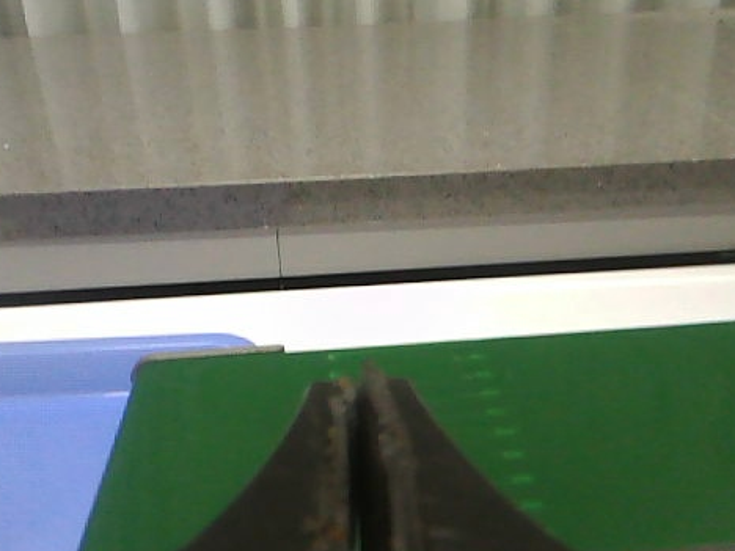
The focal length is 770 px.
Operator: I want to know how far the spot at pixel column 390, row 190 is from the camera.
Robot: 57.1 centimetres.
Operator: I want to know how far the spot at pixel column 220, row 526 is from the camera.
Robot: 7.7 centimetres.
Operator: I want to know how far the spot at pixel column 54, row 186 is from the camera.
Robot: 56.1 centimetres.
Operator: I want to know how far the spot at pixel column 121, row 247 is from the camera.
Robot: 58.2 centimetres.
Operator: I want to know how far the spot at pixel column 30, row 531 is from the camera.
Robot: 38.9 centimetres.
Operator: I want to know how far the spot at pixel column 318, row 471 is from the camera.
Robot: 9.0 centimetres.
